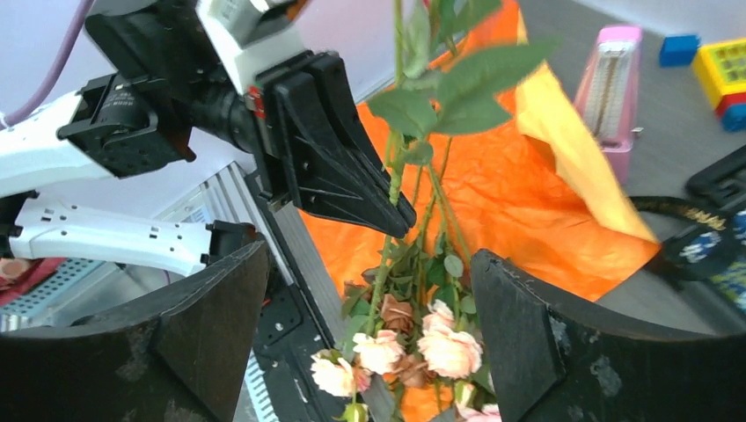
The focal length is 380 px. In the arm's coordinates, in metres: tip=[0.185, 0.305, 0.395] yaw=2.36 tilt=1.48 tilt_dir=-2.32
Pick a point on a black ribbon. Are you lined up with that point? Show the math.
Black ribbon: at (711, 219)
Going straight down, the gripper lands at: (467, 388)
Gap right in the picture ≈ 0.279 m
Gap up in the picture ≈ 0.153 m
Picture right, in the arm's axes = (cos(yaw), sin(yaw)) = (cos(2.36), sin(2.36)) = (-0.710, 0.704)
Picture up, in the arm's axes = (-sin(yaw), cos(yaw)) = (-0.704, -0.710)
Move = gap right × picture right + gap up × picture up = 0.279 × (-0.710, 0.704) + 0.153 × (-0.704, -0.710) = (-0.306, 0.088) m
Target = tip + move = (0.185, 0.305) + (-0.306, 0.088) = (-0.121, 0.393) m
Distance to move = √((-0.306)² + 0.088²) = 0.318 m
Lined up (within 0.02 m)? 0.318 ≥ 0.02, so no
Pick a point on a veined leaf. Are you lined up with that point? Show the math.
Veined leaf: at (399, 105)
Going straight down, the gripper lands at: (467, 388)
Gap right in the picture ≈ 0.017 m (measured in the arm's xy plane; from this camera angle, the point appears left of the landing spot)
Gap up in the picture ≈ 0.075 m
Picture right, in the arm's axes = (cos(yaw), sin(yaw)) = (cos(2.36), sin(2.36)) = (-0.710, 0.704)
Picture up, in the arm's axes = (-sin(yaw), cos(yaw)) = (-0.704, -0.710)
Move = gap right × picture right + gap up × picture up = 0.017 × (-0.710, 0.704) + 0.075 × (-0.704, -0.710) = (-0.065, -0.041) m
Target = tip + move = (0.185, 0.305) + (-0.065, -0.041) = (0.120, 0.264) m
Distance to move = √((-0.065)² + (-0.041)²) = 0.077 m
Lined up (within 0.02 m)? 0.077 ≥ 0.02, so no
